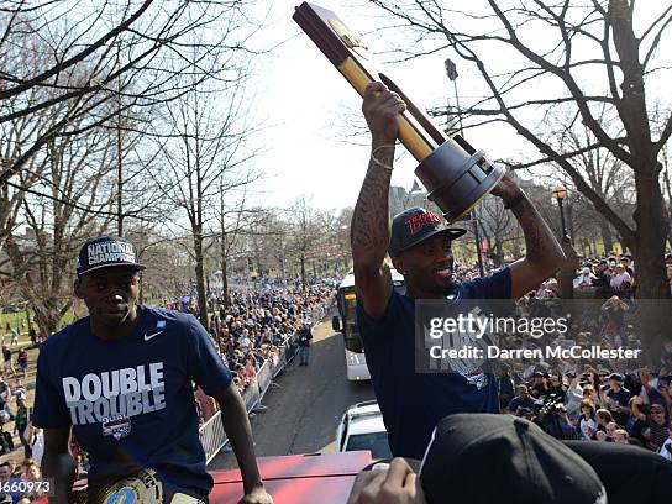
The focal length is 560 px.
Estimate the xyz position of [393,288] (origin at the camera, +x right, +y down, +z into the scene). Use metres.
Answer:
(0.21, 0.14, 2.08)

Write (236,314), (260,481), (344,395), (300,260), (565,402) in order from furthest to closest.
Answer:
(300,260) → (236,314) → (344,395) → (565,402) → (260,481)

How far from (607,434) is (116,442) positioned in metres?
6.30

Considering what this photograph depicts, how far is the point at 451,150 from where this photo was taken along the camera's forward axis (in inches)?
74.2

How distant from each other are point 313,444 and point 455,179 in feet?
34.7

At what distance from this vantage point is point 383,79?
80.9 inches

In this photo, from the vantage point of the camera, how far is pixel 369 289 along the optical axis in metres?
1.94

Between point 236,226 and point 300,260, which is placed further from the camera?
point 300,260

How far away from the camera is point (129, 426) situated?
228cm

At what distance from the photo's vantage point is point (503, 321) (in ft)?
18.7

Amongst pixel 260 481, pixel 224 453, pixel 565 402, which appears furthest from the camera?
pixel 224 453

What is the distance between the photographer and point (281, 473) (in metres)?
2.76

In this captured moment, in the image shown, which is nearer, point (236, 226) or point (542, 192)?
point (236, 226)

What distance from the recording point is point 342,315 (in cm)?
1611

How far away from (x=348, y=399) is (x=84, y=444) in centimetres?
1319

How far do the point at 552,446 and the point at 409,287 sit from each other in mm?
1417

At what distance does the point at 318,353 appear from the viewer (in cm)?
2346

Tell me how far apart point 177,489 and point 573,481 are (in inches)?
69.7

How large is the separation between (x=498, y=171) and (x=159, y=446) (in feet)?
5.57

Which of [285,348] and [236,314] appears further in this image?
[236,314]

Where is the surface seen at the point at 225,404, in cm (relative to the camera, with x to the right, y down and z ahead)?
(-48, 66, 244)

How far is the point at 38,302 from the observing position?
41.8 feet

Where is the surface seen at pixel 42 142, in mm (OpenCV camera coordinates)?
(-2321, -866, 4496)
